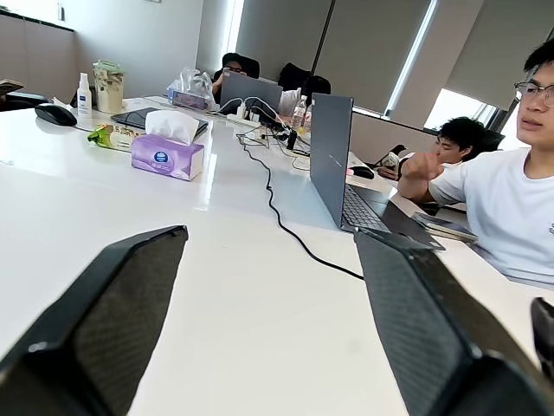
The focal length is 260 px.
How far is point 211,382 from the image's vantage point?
213 mm

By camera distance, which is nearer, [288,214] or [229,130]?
[288,214]

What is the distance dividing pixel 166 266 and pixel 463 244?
0.776 m

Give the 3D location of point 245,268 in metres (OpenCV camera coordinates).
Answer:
(-0.045, 0.061, 0.349)

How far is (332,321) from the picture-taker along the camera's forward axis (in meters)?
0.308

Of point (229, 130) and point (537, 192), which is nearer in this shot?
point (537, 192)

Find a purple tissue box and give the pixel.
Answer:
[166,155]

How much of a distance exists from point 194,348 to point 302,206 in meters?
0.402

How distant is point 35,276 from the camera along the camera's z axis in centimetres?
25.5

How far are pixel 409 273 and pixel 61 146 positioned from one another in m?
0.682

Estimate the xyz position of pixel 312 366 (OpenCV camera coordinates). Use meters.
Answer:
(0.032, 0.137, 0.250)

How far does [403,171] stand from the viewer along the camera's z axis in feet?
2.859

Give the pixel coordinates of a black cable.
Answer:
(278, 217)

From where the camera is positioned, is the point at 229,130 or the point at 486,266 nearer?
the point at 486,266

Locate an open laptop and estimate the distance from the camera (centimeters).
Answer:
[333,160], 52.8 centimeters

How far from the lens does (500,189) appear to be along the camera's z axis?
70.6cm

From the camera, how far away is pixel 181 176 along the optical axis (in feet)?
1.763

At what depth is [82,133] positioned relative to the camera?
2.047 feet

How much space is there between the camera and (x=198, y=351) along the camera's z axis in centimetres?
23.2

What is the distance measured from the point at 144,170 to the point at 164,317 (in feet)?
1.743
